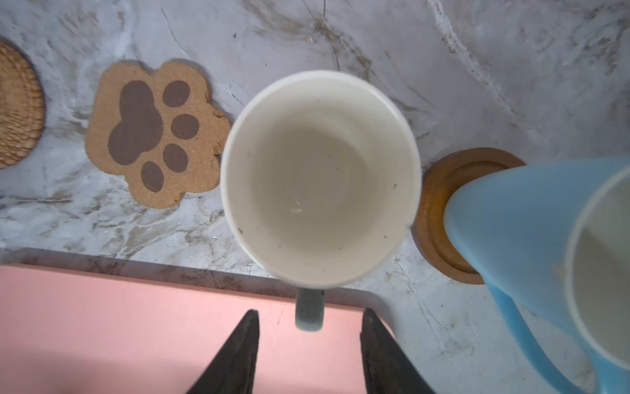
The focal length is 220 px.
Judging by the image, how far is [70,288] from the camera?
0.205 metres

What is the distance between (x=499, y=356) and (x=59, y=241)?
420 mm

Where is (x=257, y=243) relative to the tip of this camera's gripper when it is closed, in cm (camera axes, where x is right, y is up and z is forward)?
(-2.2, 3.1, 0.2)

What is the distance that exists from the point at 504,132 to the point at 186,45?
0.283 m

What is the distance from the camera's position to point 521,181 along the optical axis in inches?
4.70

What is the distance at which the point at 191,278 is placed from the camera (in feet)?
0.672

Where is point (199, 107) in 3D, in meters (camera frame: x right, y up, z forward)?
(-0.095, 0.070, 0.188)

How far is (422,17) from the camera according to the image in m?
0.186

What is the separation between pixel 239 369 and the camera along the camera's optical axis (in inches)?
2.68

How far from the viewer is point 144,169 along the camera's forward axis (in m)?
0.193

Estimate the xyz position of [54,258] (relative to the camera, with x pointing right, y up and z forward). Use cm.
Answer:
(-23.8, -5.5, 20.6)

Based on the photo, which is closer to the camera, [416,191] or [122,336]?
[416,191]

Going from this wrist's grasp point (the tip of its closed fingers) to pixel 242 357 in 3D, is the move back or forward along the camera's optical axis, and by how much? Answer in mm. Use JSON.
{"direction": "back", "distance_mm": 23}

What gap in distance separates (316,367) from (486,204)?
0.627 ft

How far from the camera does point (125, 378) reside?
21.0cm

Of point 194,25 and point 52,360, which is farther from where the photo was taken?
point 52,360

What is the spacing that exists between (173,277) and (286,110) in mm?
189

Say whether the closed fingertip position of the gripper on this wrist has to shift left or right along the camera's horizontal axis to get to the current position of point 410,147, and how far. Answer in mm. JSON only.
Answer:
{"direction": "right", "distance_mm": 41}

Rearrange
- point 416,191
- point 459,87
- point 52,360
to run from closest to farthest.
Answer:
point 416,191
point 459,87
point 52,360

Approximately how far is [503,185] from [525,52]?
0.450 feet

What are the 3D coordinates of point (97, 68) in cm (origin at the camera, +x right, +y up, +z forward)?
(-18.5, 10.4, 19.3)

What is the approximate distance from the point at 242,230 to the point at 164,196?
0.142 m

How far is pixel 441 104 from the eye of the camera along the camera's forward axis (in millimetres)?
190

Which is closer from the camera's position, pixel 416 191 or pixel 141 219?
pixel 416 191

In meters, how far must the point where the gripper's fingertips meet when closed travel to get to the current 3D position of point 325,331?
0.129

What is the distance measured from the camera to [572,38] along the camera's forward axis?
0.607 ft

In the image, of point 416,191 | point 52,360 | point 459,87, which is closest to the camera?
point 416,191
